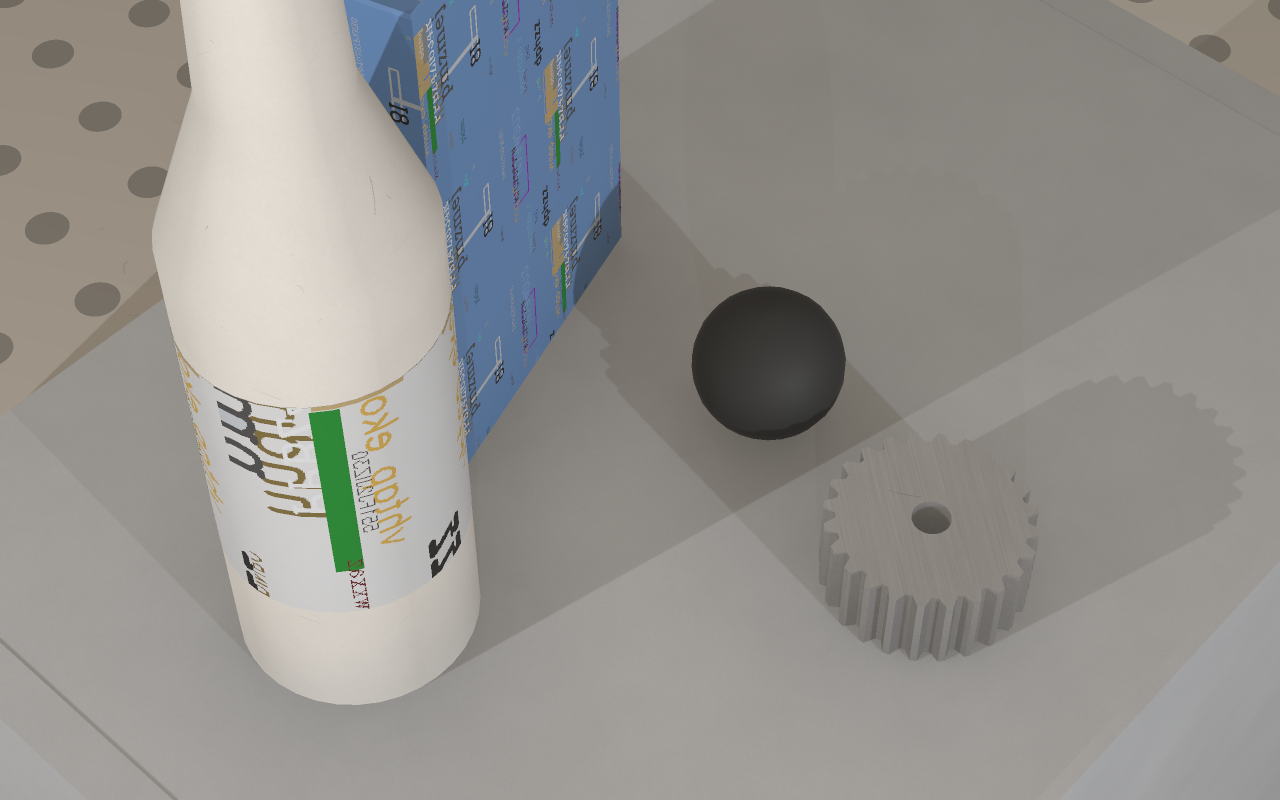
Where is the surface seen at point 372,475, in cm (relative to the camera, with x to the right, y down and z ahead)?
(-5.7, 1.6, 52.6)

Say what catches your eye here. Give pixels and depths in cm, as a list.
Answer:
- ball (768, 363): 61.5 cm

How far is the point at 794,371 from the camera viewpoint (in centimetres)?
61.6

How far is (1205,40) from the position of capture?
1.152 m

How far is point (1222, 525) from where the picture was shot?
2.054 ft

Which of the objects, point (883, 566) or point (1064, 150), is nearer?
point (883, 566)

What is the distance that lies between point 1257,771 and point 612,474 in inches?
10.11

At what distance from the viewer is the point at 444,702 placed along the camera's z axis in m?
0.594

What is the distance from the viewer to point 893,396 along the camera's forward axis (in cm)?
65.3

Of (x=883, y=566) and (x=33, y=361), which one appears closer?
(x=883, y=566)

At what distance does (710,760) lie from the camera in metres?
0.584

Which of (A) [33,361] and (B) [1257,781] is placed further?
(A) [33,361]

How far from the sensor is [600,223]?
668 millimetres

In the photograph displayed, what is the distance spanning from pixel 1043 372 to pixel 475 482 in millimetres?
155

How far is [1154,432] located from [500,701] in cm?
18.8

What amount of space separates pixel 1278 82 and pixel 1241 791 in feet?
1.542

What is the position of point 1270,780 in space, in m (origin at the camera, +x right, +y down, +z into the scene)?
(0.204, 0.123, 0.795)

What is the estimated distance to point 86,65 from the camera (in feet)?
3.753
